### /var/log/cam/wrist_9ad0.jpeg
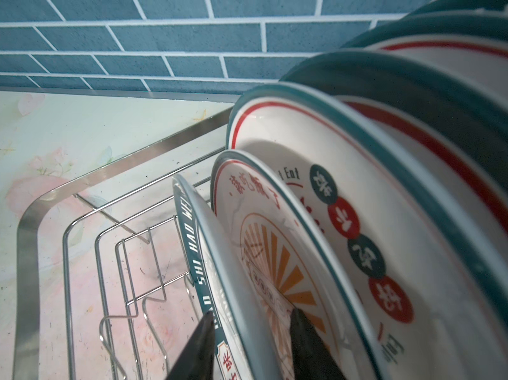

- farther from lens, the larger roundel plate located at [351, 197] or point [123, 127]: Point [123, 127].
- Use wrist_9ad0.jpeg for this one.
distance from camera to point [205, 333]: 76 millimetres.
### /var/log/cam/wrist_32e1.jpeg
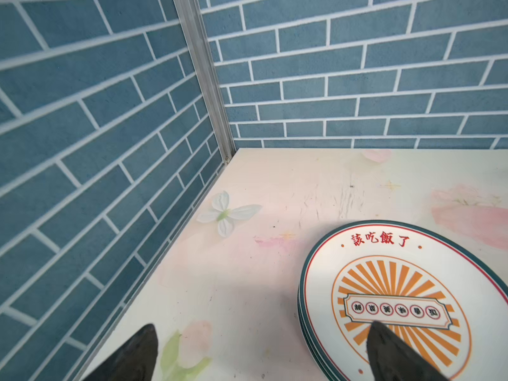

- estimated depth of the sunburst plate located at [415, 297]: 197 millimetres.
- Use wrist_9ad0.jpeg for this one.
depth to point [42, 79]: 412 millimetres.
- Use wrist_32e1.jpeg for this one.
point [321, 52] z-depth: 416 millimetres.
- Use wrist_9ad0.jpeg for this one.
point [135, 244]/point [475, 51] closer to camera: Point [475, 51].
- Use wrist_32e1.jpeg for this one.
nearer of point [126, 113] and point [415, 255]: Point [415, 255].
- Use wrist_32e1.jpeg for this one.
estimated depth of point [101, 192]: 305 millimetres.
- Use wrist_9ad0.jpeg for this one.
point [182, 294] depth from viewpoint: 233 millimetres.
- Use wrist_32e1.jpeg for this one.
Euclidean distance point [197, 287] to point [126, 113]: 265 millimetres.
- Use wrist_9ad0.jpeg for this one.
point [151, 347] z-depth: 216 millimetres.
